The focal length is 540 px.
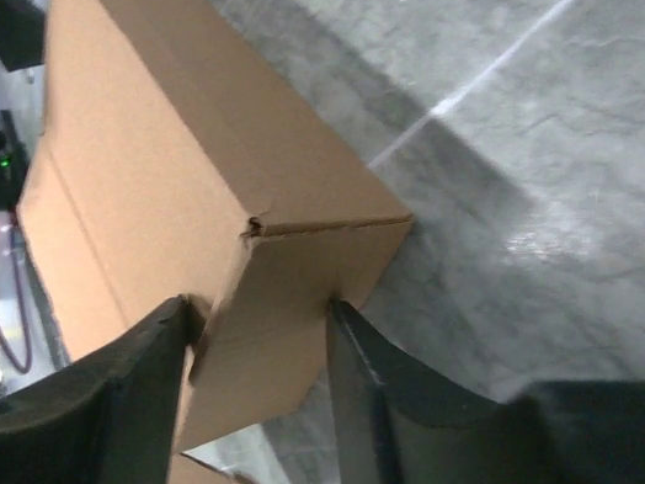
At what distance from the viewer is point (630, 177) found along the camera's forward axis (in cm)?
10.4

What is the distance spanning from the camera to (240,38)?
198mm

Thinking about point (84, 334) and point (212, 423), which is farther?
point (84, 334)

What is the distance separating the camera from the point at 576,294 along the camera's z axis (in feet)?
0.37

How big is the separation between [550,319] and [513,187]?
30 mm

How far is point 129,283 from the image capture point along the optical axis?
0.17 metres

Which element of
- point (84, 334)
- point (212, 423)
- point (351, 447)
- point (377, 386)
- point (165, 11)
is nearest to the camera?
point (377, 386)

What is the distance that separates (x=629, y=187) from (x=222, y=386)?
0.356 feet

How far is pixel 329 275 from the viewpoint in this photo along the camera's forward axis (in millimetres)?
138

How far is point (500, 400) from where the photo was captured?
0.424 feet

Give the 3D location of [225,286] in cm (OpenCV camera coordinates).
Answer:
(-2.3, 1.0, 12.3)

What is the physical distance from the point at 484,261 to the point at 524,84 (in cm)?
4.0

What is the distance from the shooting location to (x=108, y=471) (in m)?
0.08

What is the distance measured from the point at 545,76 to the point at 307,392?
0.403 ft

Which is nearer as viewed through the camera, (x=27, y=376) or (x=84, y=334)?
(x=84, y=334)

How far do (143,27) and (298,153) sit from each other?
0.07 metres

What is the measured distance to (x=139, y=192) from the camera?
0.16m

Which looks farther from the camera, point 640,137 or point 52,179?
point 52,179

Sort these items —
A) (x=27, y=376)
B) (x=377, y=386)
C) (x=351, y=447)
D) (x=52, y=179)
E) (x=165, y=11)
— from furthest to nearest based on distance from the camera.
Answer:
(x=27, y=376), (x=52, y=179), (x=165, y=11), (x=351, y=447), (x=377, y=386)

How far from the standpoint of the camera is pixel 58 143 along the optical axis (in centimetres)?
22.6

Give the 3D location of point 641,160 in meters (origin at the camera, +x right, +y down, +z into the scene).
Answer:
(0.058, -0.015, 0.102)

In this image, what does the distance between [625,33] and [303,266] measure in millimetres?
80

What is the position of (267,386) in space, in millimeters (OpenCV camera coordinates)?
(-17, 45, 164)
